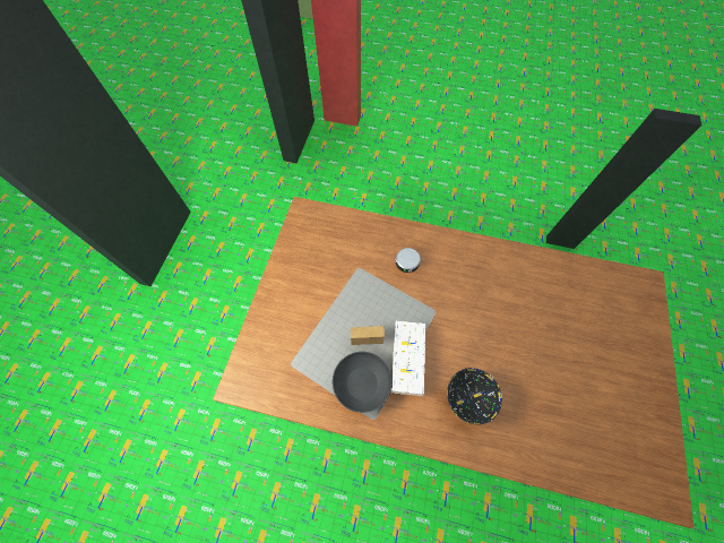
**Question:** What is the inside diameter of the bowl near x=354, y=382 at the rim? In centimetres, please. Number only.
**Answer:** 16.9

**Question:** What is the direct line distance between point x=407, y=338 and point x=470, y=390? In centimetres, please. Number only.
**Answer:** 23.9

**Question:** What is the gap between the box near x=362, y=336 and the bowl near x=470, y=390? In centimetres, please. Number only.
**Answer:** 22.3

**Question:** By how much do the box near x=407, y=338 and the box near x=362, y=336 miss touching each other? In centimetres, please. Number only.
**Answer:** 3.4

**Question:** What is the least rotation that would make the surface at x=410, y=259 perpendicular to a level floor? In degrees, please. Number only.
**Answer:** 90

